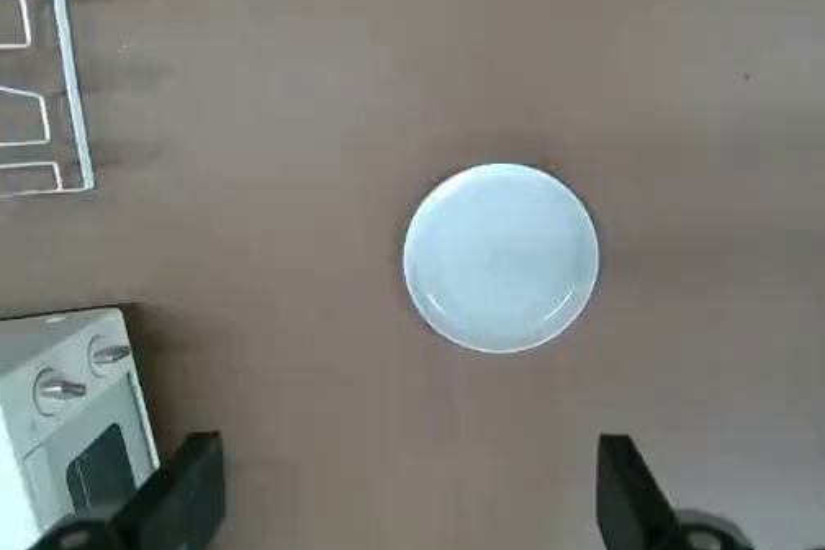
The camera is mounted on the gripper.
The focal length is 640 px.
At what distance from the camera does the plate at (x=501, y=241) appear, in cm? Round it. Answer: 62 cm
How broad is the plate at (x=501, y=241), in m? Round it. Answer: 0.19 m
